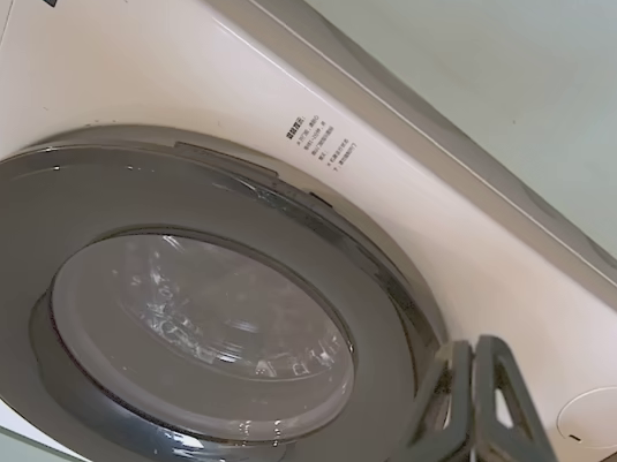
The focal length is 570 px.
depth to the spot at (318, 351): 23.2 inches
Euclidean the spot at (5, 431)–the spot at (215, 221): 17.6 inches
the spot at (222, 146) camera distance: 18.4 inches
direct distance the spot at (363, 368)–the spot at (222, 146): 9.6 inches
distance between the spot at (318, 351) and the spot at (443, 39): 13.3 inches
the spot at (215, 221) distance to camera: 19.3 inches
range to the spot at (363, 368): 21.7 inches
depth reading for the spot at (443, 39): 15.2 inches
